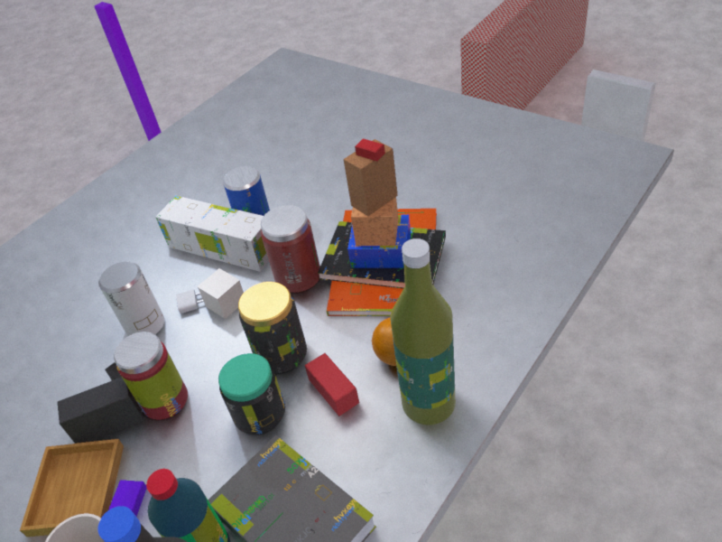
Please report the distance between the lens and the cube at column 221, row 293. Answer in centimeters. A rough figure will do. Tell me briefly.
Depth: 110 cm.
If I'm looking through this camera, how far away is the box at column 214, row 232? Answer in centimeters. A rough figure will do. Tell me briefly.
Maybe 117 cm.
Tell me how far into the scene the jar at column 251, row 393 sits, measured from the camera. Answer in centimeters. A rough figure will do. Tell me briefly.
90 cm, roughly.
